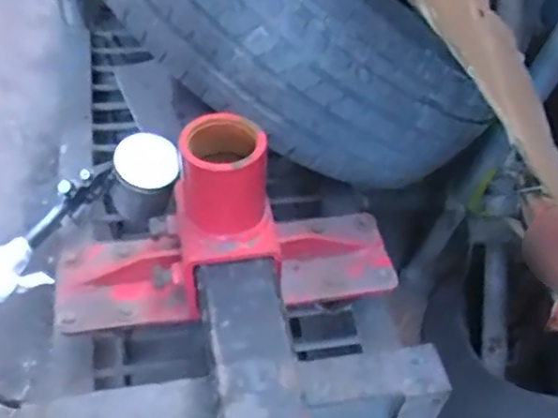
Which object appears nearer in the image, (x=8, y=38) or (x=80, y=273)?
(x=80, y=273)

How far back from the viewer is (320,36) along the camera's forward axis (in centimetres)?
73.1

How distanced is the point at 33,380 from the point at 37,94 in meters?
0.815

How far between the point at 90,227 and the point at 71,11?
0.453 metres

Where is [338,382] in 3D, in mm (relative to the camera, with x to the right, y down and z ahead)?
(60, 178, 690)

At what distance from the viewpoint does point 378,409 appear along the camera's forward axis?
763 millimetres

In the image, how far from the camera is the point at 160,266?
28.46 inches

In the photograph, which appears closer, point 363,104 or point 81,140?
point 363,104

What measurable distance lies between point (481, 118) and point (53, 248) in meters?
0.608

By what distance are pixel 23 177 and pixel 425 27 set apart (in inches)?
46.51

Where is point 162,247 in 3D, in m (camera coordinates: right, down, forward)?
(-0.133, 0.045, 0.772)

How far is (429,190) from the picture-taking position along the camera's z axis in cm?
150.4

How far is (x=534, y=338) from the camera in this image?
4.084ft

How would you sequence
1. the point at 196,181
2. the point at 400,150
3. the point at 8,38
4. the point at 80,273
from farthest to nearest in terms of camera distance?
the point at 8,38
the point at 400,150
the point at 80,273
the point at 196,181

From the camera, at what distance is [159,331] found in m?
1.079

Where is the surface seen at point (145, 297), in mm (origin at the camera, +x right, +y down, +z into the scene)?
(-146, 97, 741)

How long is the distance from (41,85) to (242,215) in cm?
128.6

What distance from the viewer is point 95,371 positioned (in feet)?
2.671

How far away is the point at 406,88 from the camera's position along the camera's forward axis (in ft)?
2.566

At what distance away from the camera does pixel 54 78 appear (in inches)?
69.52

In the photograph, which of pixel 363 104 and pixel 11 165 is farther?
pixel 11 165

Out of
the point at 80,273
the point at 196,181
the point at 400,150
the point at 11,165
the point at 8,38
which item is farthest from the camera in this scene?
the point at 8,38

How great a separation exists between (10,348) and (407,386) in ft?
3.070
